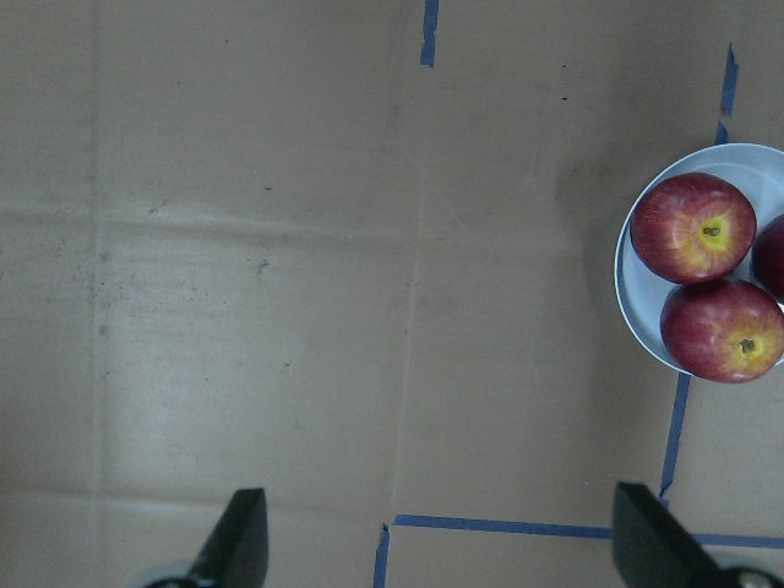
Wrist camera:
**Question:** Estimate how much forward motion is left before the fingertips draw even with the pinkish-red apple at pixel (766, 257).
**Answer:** approximately 10.8 inches

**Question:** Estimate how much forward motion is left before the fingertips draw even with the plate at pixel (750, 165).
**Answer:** approximately 11.8 inches

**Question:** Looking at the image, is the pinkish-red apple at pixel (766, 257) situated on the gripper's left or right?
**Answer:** right

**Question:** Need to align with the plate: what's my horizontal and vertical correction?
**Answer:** right 10.4 inches, up 4.9 inches

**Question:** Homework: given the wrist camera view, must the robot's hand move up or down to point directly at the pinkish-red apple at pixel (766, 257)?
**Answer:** up

